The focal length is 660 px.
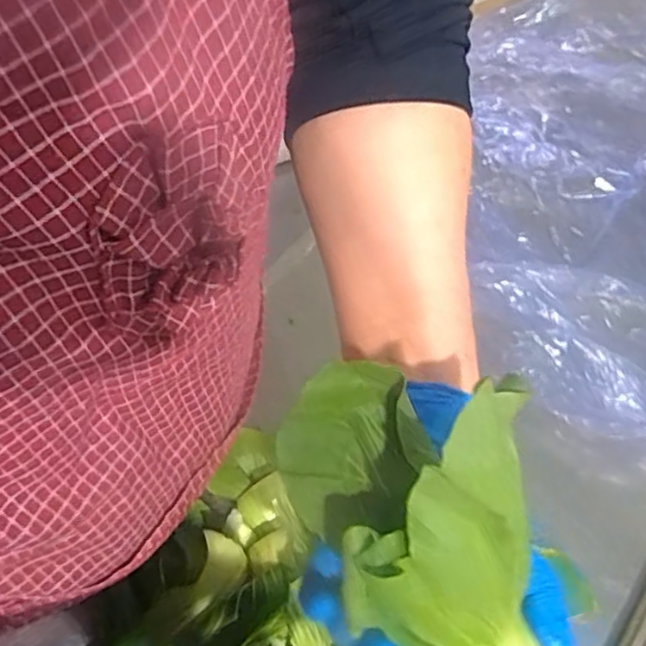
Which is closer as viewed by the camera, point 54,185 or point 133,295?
point 54,185

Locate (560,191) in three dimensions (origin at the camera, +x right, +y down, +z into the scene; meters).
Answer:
(0.261, -0.143, 0.748)

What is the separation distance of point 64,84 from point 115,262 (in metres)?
0.051

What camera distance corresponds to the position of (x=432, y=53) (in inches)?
13.43

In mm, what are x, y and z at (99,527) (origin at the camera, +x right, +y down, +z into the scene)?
(-102, 94, 293)

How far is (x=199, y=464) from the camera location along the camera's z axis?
35.3 cm

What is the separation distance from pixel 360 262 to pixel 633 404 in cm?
34.5

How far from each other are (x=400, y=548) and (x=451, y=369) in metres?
0.105

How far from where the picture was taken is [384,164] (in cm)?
32.9

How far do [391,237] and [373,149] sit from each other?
0.140 ft

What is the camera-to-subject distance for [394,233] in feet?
1.073

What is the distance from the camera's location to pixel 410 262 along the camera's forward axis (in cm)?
32.6

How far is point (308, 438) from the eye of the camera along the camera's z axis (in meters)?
0.285

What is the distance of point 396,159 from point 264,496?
0.870 feet

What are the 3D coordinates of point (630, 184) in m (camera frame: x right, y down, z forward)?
(0.338, -0.151, 0.752)

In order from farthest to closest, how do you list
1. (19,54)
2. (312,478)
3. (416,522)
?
(312,478)
(416,522)
(19,54)

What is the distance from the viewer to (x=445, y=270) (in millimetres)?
329

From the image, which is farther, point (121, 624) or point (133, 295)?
point (121, 624)

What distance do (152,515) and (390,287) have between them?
0.166 meters

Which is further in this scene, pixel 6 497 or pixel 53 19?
pixel 6 497

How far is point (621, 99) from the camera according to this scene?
83.5 cm

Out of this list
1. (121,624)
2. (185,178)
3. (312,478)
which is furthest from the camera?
(121,624)

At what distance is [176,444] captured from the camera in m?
0.326
